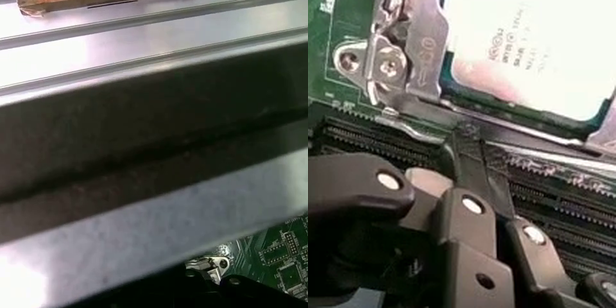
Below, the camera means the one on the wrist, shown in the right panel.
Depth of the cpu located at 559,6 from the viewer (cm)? Its depth is about 13.2 cm.
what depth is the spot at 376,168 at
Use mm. 109 mm from the camera.
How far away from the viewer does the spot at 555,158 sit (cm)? Its depth is about 15.8 cm.
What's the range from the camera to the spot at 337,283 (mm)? It's roughly 106 mm from the lens.
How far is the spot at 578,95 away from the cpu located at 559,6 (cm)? About 2.2 cm, straight-line.
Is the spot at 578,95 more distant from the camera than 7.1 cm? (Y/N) Y.
